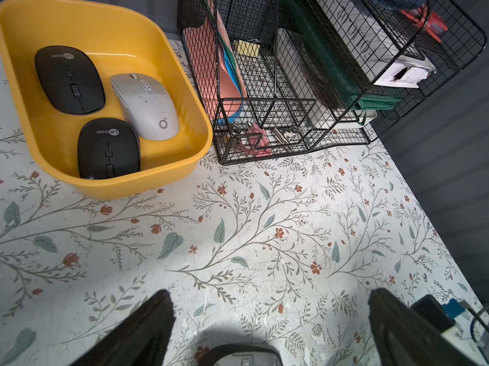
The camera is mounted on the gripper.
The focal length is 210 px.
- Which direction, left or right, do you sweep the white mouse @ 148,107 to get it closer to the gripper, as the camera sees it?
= right
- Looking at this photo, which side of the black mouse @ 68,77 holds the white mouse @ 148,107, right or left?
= right
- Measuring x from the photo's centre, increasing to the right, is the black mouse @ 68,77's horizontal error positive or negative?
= negative
